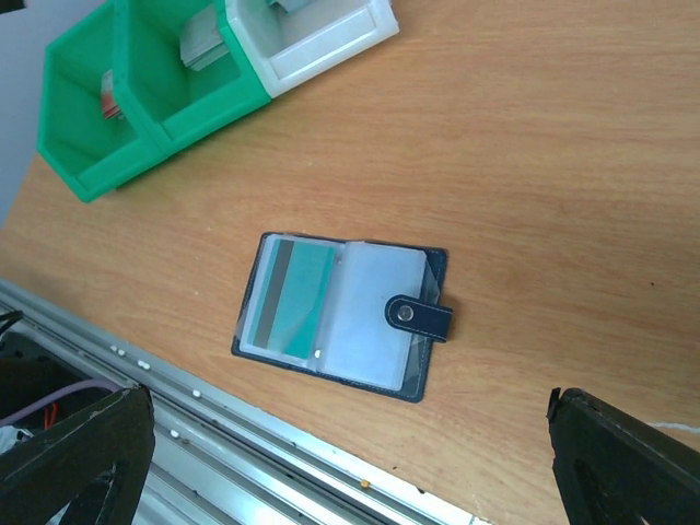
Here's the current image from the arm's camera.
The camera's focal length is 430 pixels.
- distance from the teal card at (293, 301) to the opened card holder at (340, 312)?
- roughly 1.6 inches
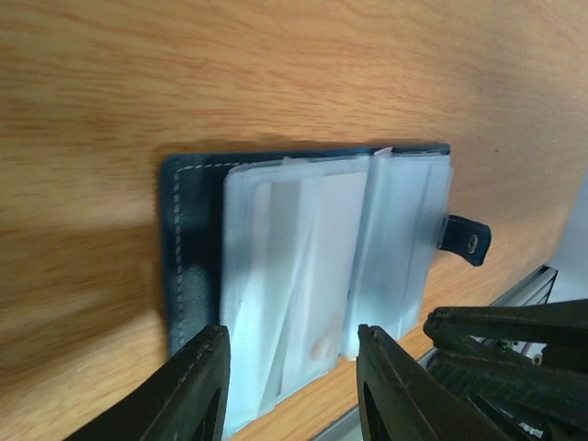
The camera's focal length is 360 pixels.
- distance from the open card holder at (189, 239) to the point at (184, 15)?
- roughly 2.2 inches
